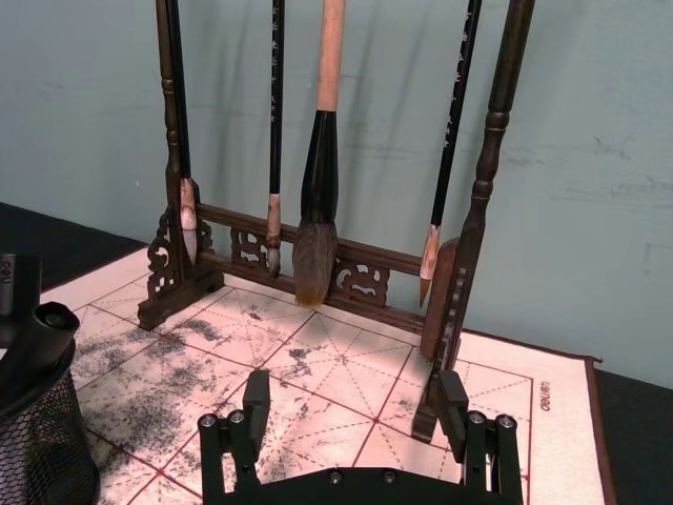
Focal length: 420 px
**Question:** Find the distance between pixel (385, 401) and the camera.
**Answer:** about 30.3cm

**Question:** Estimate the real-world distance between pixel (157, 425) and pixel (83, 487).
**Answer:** about 6.1cm

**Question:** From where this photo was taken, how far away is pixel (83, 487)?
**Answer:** about 21.1cm

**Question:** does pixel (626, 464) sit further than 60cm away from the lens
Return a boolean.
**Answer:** false

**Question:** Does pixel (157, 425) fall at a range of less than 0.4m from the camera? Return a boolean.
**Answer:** true

